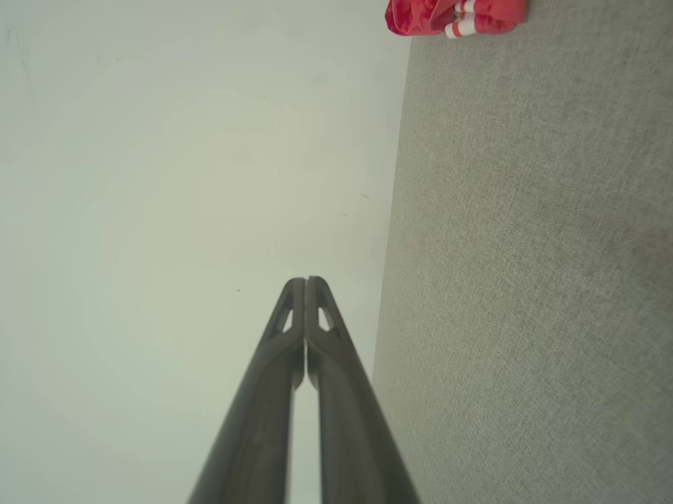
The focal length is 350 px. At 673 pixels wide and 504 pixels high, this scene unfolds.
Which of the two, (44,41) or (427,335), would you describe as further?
(44,41)

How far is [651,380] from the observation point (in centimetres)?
12.5

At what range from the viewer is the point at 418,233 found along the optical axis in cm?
33.9

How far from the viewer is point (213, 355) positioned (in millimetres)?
640

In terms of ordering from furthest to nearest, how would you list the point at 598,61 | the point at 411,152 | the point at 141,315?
the point at 141,315 > the point at 411,152 > the point at 598,61

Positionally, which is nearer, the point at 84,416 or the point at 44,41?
the point at 44,41

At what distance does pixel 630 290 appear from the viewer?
5.28 inches

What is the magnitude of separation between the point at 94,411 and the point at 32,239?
13.93 inches

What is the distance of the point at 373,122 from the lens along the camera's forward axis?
0.561 meters

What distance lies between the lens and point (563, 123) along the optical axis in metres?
0.166

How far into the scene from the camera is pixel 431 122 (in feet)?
1.032

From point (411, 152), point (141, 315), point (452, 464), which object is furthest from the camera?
point (141, 315)

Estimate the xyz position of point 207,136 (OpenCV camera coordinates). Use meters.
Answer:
(-0.198, -0.177, 0.535)

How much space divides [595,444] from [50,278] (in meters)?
0.713

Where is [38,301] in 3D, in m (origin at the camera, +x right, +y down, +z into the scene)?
(-0.509, 0.083, 0.553)

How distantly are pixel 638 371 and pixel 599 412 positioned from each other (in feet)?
0.089

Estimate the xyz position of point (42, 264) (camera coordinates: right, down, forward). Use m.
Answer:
(-0.483, 0.020, 0.536)

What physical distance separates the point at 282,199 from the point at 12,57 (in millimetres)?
417

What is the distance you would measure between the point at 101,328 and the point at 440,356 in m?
0.595

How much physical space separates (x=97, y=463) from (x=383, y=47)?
0.956 meters

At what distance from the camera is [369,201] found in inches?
23.98

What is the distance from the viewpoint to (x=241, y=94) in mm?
526
